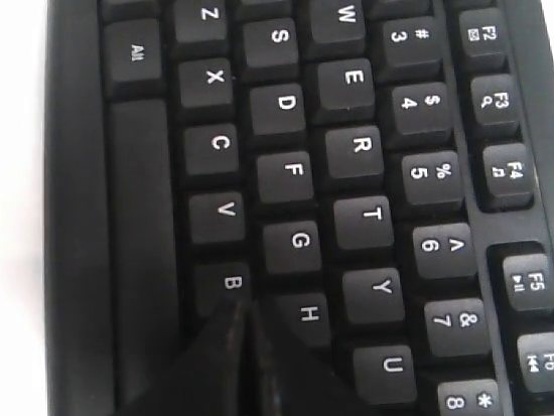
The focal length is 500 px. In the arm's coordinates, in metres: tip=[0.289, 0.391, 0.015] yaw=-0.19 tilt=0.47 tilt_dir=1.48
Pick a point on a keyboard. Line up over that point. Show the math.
Keyboard: at (340, 160)
Going straight down, the gripper lands at: (247, 355)
Gap right in the image ~ 0.025 m
Gap up in the image ~ 0.053 m
Image right, in the arm's axes = (cos(yaw), sin(yaw)) = (cos(-0.19), sin(-0.19)) = (0.982, -0.189)
Image up, in the arm's axes = (-sin(yaw), cos(yaw)) = (0.189, 0.982)
Move = gap right * image right + gap up * image up = 0.025 * (0.982, -0.189) + 0.053 * (0.189, 0.982) = (0.035, 0.047) m
New position = tip + move = (0.289, 0.391) + (0.035, 0.047) = (0.324, 0.438) m
Length of the move = sqrt(0.035**2 + 0.047**2) = 0.059 m
Lined up before the move (within 0.02 m)? 0.059 >= 0.02, so no
